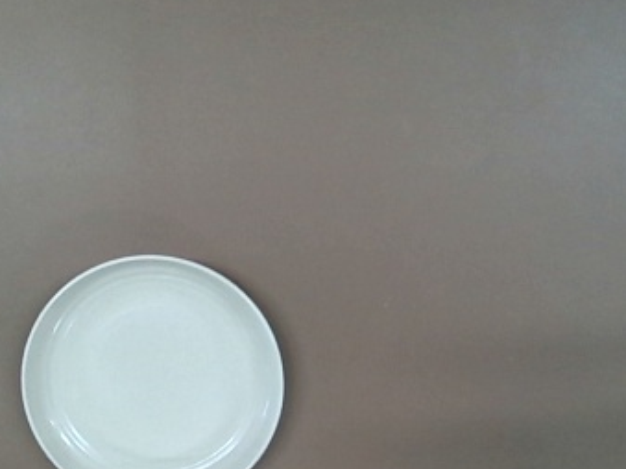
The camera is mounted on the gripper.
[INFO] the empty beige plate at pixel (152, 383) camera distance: 21 inches.
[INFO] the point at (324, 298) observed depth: 22 inches.
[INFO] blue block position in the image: Blue block not visible.
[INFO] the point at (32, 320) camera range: 21 inches.
